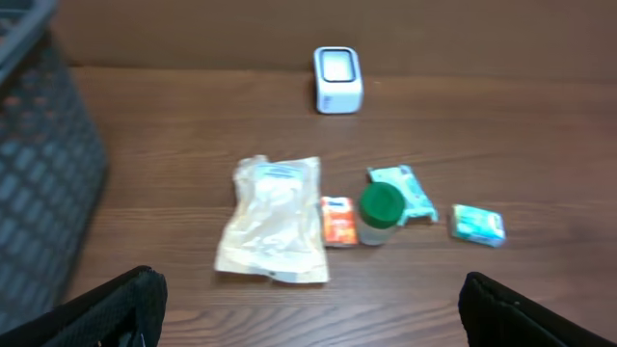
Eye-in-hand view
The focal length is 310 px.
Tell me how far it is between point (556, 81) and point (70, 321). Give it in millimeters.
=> Best guess: 1058 mm.
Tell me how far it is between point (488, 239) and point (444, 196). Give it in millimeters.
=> Best guess: 103 mm.
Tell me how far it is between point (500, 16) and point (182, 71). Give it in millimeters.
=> Best guess: 718 mm.
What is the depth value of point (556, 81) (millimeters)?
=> That's 811 mm.
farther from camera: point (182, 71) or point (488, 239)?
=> Point (182, 71) lies farther out.
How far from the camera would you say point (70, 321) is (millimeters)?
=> Somewhere near 63 mm.
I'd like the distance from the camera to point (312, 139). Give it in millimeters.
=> The depth is 623 mm.
